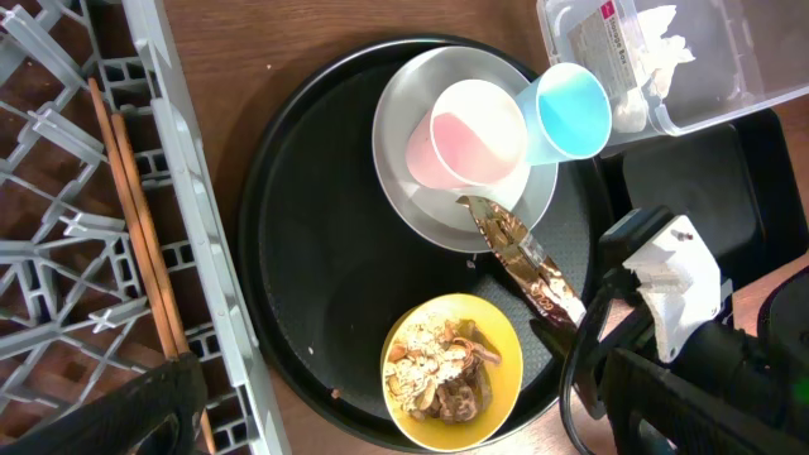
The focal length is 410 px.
Operator: A gripper heading camera-left to come level with the light-blue cup halts here. Which error is this, overshot or stopped short?
Robot: Overshot
Operator: In an image editor, if I drag the light-blue cup horizontally until it overlaps the gripper, which direction, right or left, do I drag?
Robot: Left
